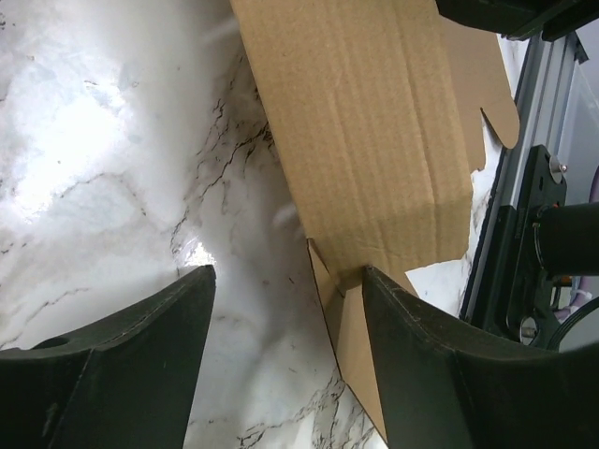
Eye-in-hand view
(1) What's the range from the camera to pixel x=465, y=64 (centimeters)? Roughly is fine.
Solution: ~30 cm
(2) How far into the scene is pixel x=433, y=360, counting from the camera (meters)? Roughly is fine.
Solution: ~0.07 m
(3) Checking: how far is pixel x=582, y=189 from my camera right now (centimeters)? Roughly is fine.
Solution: ~44 cm
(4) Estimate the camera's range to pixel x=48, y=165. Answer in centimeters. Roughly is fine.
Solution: ~12 cm
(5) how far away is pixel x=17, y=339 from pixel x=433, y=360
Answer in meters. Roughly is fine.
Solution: ~0.12 m
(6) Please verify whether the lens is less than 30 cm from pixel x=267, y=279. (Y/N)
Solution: Y
